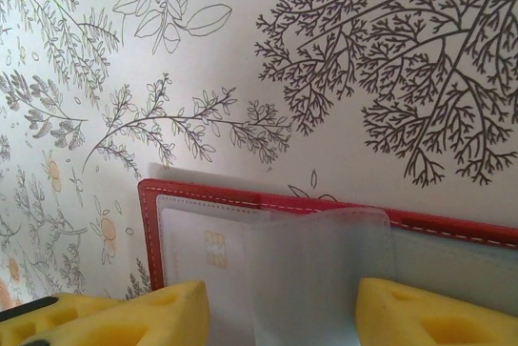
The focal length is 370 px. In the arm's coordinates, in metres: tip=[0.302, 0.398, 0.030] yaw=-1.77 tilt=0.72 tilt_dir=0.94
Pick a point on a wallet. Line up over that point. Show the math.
Wallet: pixel (281, 261)
Spot straight below the gripper: (297, 287)
Error right in the picture ~ -0.004 m
Error up in the picture ~ 0.006 m
Picture right, in the arm's axes = (cos(yaw), sin(yaw)) = (cos(-1.77), sin(-1.77)) = (-0.198, -0.980)
Picture up, in the arm's axes = (-sin(yaw), cos(yaw)) = (0.980, -0.198)
Move = error right * picture right + error up * picture up = -0.004 * (-0.198, -0.980) + 0.006 * (0.980, -0.198) = (0.007, 0.003) m
New position = tip + move = (0.302, 0.398) + (0.007, 0.003) = (0.309, 0.401) m
Distance to move = sqrt(0.007**2 + 0.003**2) = 0.008 m
Lined up already (within 0.02 m)? 0.008 < 0.02, so yes
